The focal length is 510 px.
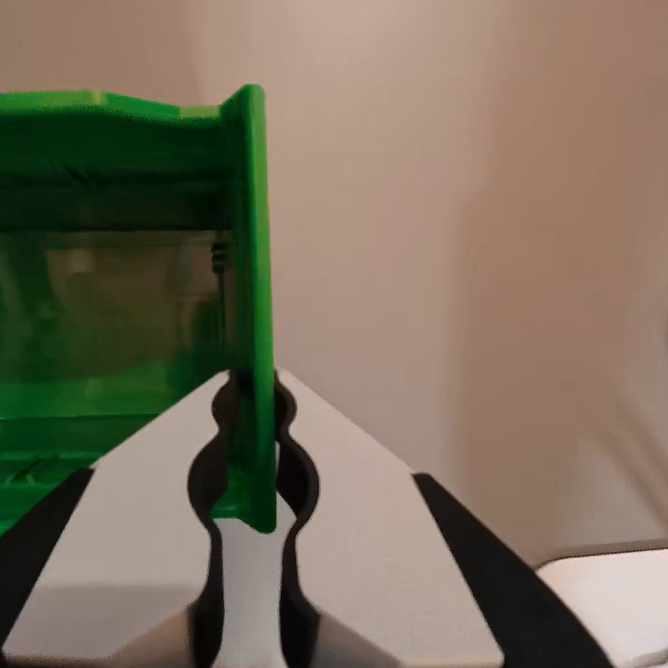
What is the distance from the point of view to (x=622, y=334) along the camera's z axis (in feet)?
0.985

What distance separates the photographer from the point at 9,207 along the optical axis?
187 mm

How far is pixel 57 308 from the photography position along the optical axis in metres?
0.224

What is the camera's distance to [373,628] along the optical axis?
2.50 inches

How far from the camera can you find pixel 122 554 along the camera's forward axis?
6.9 cm

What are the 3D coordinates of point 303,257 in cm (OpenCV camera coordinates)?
(-1.8, -3.5, 26.6)

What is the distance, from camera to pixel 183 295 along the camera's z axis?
0.768 feet

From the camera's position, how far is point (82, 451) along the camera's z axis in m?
0.184

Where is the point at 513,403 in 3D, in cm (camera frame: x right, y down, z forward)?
(9.2, 4.1, 29.0)

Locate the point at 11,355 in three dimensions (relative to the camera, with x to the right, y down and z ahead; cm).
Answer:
(-15.1, 1.0, 22.0)

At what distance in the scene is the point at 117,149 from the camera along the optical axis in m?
0.143

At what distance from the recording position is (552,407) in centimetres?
29.5
